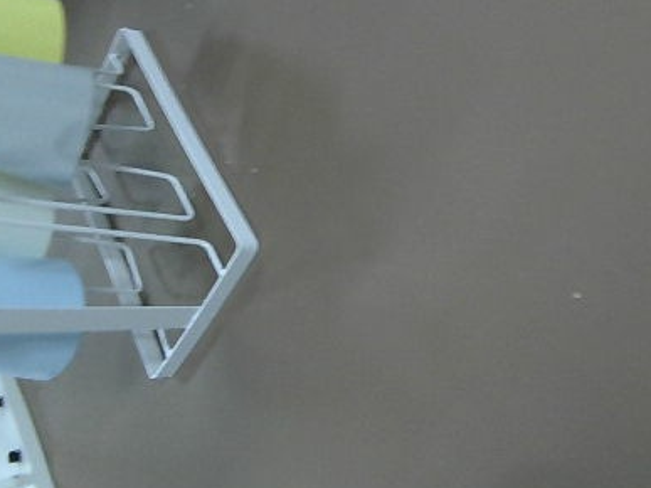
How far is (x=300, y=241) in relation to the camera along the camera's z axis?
17.29 inches

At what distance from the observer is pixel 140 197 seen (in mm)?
574

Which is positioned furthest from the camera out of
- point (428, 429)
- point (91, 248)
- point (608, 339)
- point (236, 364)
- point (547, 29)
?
point (91, 248)

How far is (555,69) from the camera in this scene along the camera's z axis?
0.318 meters

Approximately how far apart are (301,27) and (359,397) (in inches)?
8.27

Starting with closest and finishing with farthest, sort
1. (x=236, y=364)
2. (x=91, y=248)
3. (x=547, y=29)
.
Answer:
(x=547, y=29) < (x=236, y=364) < (x=91, y=248)

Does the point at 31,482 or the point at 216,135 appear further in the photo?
the point at 31,482

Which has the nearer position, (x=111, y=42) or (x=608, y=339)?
(x=608, y=339)

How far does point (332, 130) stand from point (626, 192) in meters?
0.175

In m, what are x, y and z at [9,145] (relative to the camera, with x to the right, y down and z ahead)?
(-0.176, -0.055, 0.439)

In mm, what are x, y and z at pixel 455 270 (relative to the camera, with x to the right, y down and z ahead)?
(60, 12, 356)

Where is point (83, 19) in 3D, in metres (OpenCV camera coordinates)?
(-0.206, -0.191, 0.662)

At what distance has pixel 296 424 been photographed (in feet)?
1.426

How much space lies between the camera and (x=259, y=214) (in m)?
0.467

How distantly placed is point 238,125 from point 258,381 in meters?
0.157

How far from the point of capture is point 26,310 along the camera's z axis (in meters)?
0.416

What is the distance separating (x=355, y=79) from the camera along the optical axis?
1.343ft

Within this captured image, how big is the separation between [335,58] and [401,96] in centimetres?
5.7

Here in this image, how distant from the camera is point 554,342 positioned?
0.316 m

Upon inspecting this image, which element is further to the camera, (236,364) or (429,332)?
(236,364)

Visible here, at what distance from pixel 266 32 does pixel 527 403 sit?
0.270 meters

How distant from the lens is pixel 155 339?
1.776ft

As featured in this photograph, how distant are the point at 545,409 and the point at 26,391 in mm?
530
